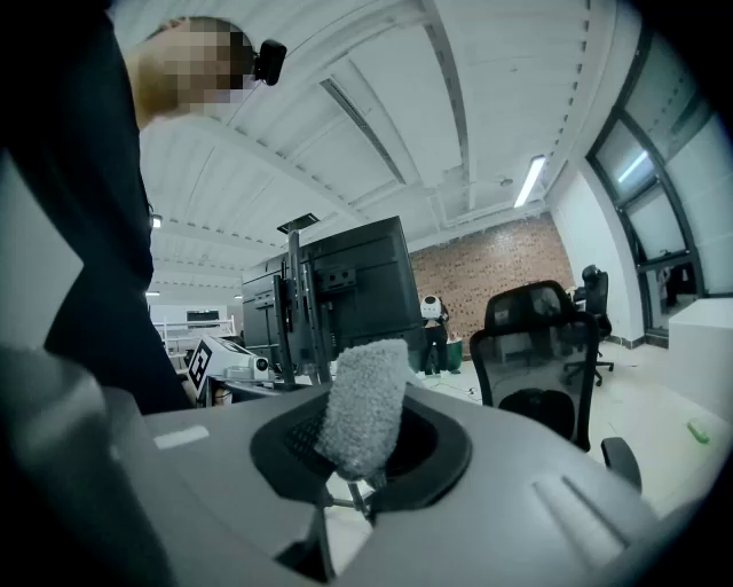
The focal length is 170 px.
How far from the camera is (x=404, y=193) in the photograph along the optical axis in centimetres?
239.6

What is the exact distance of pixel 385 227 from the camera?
901 mm

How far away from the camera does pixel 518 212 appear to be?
265.7cm

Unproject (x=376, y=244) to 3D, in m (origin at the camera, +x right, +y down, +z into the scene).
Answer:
(0.040, -0.260, 0.888)

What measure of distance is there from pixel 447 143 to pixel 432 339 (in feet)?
8.937

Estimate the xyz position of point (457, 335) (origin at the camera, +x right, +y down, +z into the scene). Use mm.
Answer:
(1802, 833, 3237)

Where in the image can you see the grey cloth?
(364, 405)

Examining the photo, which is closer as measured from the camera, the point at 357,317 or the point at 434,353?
the point at 357,317

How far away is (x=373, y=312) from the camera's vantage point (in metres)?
0.844

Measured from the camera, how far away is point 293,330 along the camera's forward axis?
3.004 ft

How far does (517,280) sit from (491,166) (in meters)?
2.104

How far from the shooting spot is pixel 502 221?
9.318 feet

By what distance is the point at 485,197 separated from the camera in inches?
98.83

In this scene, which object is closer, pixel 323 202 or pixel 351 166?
pixel 351 166

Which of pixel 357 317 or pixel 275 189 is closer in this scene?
pixel 357 317

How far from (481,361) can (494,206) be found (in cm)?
333.8

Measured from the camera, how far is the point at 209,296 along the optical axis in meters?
3.759

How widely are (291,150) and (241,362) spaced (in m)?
2.084
